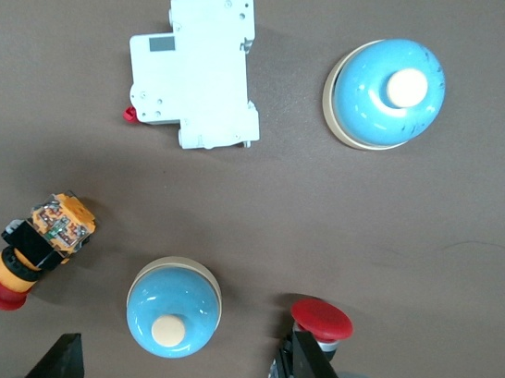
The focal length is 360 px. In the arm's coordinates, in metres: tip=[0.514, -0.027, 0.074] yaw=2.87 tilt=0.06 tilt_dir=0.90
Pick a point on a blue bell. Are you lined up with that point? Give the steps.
Blue bell: pixel (173, 308)
Where the gripper would land: (193, 294)
Gap right in the image ≈ -0.011 m
Gap up in the image ≈ -0.007 m
Image right, in the arm's axes = (cos(yaw), sin(yaw)) = (cos(2.87), sin(2.87)) = (-0.963, 0.268)
Image up, in the arm's axes = (-sin(yaw), cos(yaw)) = (-0.268, -0.963)
Move = gap right × image right + gap up × image up = -0.011 × (-0.963, 0.268) + (-0.007) × (-0.268, -0.963) = (0.012, 0.004) m
Target = tip + move = (0.514, -0.027) + (0.012, 0.004) = (0.526, -0.023) m
Distance to move = √(0.012² + 0.004²) = 0.013 m
Lined up (within 0.02 m)? 0.013 < 0.02, so yes
